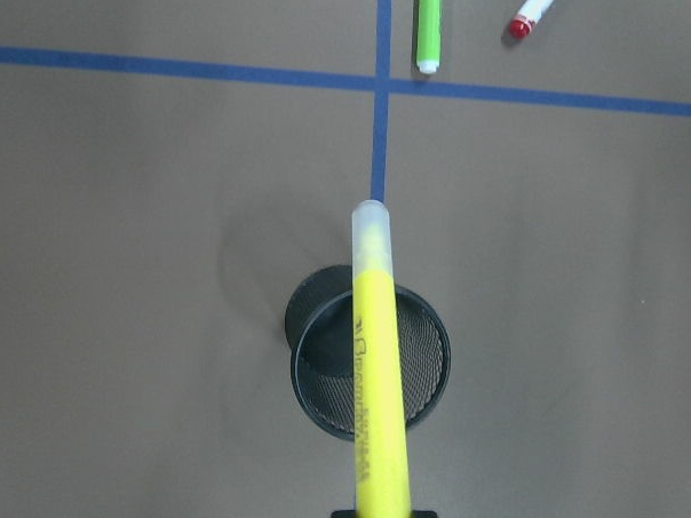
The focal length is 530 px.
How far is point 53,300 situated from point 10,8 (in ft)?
0.60

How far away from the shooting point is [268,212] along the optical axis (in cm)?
36.4

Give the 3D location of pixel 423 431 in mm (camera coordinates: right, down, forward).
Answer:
(60, 132, 407)

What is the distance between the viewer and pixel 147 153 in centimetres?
34.5

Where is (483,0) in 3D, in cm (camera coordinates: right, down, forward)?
(9.7, -18.3, 37.4)

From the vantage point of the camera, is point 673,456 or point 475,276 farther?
point 673,456

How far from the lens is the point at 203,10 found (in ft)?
1.12

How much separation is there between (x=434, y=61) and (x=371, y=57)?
4.3 centimetres

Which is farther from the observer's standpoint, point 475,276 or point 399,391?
point 475,276

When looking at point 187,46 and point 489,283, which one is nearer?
point 187,46

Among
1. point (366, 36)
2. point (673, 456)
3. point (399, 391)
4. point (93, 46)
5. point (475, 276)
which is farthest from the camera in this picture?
point (673, 456)

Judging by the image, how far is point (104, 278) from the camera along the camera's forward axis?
0.35 meters

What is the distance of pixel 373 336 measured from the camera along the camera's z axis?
0.19m

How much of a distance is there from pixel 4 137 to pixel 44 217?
5.4 centimetres

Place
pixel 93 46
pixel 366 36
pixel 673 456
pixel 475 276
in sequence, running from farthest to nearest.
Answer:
pixel 673 456 > pixel 475 276 > pixel 366 36 > pixel 93 46

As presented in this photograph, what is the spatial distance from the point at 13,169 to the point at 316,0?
223 mm

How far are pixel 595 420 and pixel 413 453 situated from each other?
156 millimetres

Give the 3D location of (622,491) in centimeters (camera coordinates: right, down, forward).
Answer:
(23.5, 19.7, 45.0)

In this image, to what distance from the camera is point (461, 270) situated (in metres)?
0.40

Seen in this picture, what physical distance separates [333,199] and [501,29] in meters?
0.17

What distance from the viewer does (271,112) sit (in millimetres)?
357

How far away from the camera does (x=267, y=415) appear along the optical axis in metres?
0.38

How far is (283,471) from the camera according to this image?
0.39m
